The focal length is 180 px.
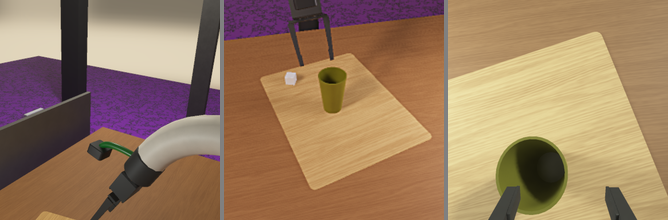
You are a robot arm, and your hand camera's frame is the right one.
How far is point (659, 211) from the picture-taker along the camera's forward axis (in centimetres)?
24.7

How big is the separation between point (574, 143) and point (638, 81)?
0.486 ft

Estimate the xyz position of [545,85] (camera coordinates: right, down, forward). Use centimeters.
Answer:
(-2.1, -4.3, 31.8)

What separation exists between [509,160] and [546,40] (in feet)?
0.787

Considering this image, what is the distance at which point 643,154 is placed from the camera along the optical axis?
0.878 ft

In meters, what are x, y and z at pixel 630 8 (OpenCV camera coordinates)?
(0.134, -0.188, 0.334)

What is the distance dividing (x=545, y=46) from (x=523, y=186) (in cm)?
24.6

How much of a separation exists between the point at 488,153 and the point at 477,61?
0.590 feet

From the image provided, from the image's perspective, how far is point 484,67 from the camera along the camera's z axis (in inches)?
13.70

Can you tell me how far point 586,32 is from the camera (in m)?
0.335

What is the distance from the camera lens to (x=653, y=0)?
1.085 ft

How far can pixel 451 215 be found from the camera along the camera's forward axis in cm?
28.7

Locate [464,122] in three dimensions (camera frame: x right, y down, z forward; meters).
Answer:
(-0.167, 0.022, 0.324)

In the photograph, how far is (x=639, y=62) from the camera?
305 millimetres

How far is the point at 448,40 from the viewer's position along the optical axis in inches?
14.84

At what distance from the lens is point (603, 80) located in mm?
305
